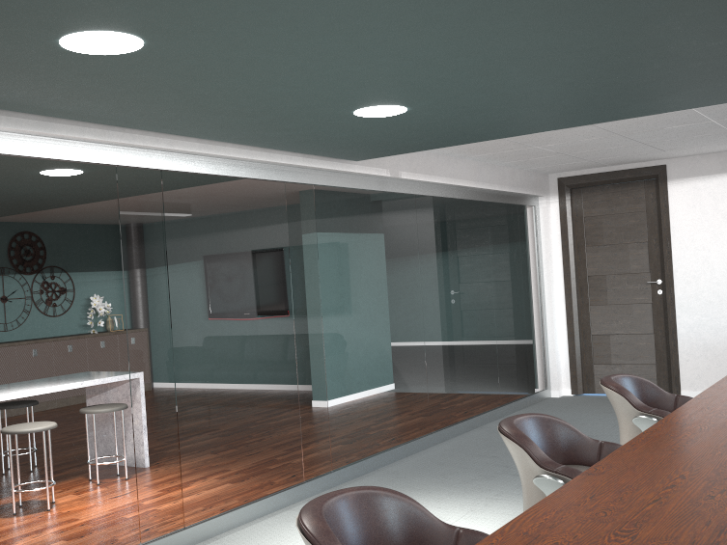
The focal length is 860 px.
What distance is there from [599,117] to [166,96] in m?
2.28

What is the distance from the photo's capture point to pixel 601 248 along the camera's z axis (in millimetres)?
8239

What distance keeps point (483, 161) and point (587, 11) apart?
15.1 feet

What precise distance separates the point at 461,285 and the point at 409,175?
121 centimetres

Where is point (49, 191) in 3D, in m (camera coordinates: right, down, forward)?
(-2.21, -0.57, 6.03)

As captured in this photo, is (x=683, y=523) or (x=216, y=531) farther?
(x=216, y=531)

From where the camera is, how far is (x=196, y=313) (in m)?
4.40

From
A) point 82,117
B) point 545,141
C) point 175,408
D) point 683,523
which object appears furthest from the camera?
point 545,141

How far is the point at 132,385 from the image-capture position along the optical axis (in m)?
4.03

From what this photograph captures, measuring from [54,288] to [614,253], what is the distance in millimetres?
6655

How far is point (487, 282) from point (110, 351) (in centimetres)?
550

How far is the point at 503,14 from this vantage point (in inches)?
101

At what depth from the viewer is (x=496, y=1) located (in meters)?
2.44

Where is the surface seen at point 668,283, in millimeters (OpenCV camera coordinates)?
(2800, 98, 7860)

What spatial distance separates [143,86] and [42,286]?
26.0 feet

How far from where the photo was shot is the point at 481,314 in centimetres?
721

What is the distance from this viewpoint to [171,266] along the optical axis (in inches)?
168

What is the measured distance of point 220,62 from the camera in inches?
114

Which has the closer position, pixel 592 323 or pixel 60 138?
pixel 60 138

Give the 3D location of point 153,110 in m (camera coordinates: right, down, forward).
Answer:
(-0.88, -0.68, 3.59)

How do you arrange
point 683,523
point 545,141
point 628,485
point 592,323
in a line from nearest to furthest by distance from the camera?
1. point 683,523
2. point 628,485
3. point 545,141
4. point 592,323

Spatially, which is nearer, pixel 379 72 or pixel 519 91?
pixel 379 72

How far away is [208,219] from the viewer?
4.51 m
